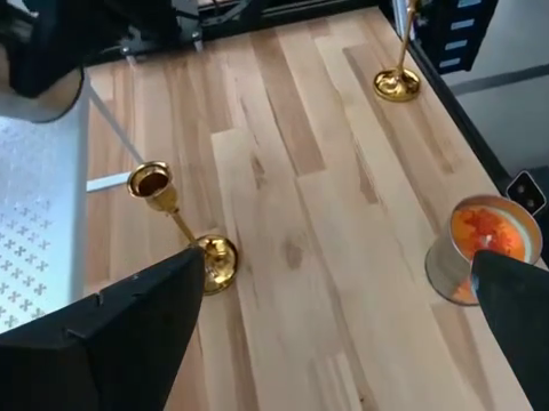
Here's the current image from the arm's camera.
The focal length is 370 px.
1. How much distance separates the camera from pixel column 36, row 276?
10.1 inches.
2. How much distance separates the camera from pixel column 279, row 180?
18.2 inches.
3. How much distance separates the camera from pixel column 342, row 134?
19.2 inches.
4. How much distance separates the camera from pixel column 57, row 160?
12.3 inches.
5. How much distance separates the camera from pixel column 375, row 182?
17.4 inches.
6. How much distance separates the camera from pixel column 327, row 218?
16.7 inches.
